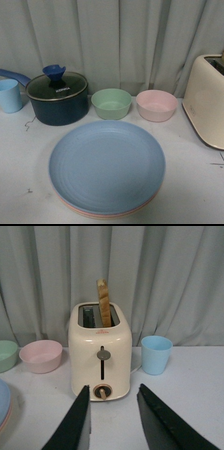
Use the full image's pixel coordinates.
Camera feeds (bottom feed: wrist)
Give me the range from the camera to the toaster at column 100, row 353. Report lengths in metres. Round it. Tell me briefly.
0.34 meters.

